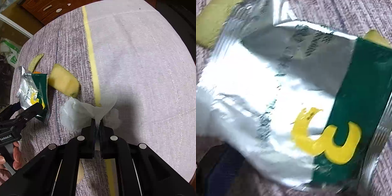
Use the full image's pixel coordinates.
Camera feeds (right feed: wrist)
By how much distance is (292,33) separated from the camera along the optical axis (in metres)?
0.096

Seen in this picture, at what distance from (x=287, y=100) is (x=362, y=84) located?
0.156 ft

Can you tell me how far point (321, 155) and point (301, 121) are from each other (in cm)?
2.5

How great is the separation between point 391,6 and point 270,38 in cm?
15.8

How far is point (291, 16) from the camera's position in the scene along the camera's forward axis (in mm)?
95

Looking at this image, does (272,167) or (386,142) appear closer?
(272,167)

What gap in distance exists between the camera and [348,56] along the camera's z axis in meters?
0.106

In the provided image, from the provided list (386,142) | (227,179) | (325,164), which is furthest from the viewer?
(386,142)

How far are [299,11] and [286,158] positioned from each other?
118mm

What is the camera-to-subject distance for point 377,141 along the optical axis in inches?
5.09

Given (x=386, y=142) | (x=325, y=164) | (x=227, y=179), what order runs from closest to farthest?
(x=227, y=179) < (x=325, y=164) < (x=386, y=142)

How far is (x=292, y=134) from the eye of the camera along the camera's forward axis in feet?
0.364

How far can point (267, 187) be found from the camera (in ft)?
0.389

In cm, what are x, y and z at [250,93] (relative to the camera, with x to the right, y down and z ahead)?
(-2.3, -0.2, 10.1)

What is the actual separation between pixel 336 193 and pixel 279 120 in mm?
67

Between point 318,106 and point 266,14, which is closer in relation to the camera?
point 266,14

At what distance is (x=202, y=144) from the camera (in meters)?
0.119

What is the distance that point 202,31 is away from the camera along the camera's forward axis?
0.425 ft

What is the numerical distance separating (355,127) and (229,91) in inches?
3.24

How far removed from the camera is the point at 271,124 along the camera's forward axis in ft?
0.347

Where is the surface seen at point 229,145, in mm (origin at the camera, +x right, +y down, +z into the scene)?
(-34, 25, 95)

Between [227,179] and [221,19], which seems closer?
[227,179]

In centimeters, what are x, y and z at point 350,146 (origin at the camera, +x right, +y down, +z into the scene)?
(3.7, 3.3, 12.5)
